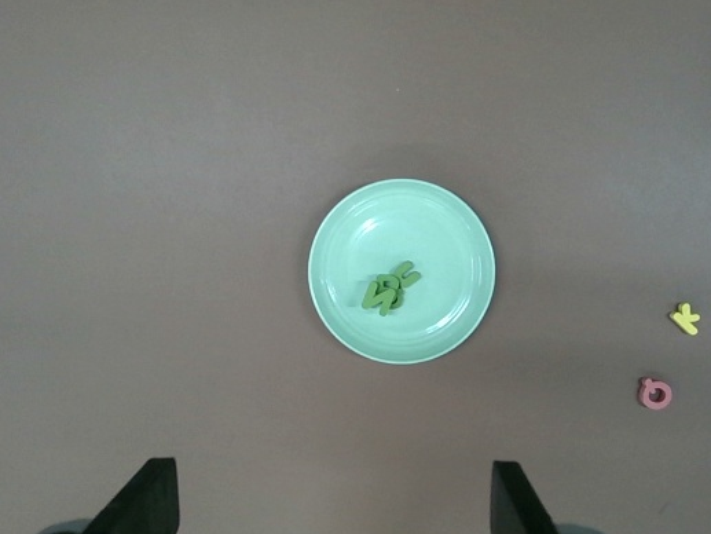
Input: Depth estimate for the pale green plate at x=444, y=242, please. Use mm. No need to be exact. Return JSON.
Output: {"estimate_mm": 586}
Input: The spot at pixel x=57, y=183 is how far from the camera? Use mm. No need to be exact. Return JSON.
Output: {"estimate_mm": 615}
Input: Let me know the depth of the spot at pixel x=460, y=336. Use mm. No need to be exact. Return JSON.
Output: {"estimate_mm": 574}
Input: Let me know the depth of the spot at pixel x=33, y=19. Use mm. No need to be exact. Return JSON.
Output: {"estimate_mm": 598}
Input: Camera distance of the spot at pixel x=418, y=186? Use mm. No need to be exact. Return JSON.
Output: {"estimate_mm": 563}
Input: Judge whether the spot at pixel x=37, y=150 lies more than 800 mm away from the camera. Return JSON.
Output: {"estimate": false}
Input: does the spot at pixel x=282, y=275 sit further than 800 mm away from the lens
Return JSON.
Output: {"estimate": false}
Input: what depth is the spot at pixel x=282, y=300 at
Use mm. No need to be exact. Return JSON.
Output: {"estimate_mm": 611}
